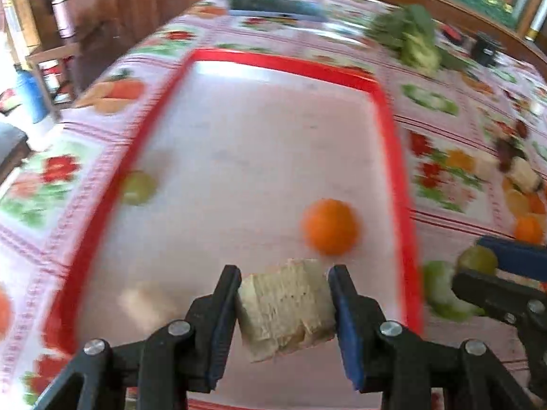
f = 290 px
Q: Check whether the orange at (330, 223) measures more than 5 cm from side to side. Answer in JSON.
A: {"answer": false}
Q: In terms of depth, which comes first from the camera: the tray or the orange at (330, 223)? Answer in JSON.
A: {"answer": "orange"}
